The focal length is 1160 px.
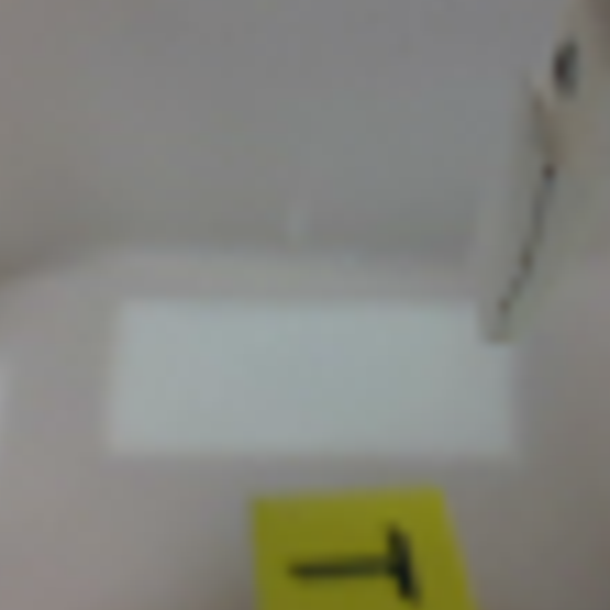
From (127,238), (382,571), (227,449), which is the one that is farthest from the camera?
(127,238)

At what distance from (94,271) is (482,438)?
0.363ft

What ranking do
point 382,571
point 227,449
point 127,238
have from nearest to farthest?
point 382,571
point 227,449
point 127,238

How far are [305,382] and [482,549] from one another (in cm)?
5.9

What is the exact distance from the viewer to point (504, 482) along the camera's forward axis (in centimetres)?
26.1

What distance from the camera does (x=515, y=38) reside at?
0.285 m

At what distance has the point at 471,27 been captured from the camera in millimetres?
284

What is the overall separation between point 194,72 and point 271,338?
69 millimetres

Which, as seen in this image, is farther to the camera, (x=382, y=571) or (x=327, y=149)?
(x=327, y=149)

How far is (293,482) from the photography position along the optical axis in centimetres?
25.8

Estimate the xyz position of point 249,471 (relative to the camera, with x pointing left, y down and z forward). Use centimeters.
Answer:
(1.2, 3.7, 26.0)

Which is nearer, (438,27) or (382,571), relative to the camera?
(382,571)

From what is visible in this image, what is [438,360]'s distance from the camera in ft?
0.940

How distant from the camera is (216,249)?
313mm

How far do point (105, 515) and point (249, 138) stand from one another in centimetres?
10.5

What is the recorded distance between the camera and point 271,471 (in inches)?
10.25

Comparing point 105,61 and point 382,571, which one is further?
point 105,61

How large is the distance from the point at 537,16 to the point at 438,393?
3.70 inches

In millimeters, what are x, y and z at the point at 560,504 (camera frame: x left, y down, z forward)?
(-55, 43, 257)

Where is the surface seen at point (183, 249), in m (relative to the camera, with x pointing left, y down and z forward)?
(0.033, -0.015, 0.313)

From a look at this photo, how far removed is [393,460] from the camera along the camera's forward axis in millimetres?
264

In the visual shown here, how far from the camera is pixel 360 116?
29.6 cm

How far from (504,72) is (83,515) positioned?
0.482 ft
